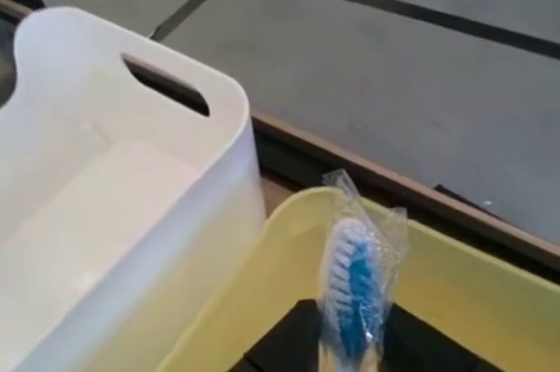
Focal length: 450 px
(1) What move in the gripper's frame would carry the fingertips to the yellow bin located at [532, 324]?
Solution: 2.5 inches right, 0.9 inches down and 1.4 inches forward
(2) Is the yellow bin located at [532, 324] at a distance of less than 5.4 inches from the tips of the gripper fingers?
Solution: yes
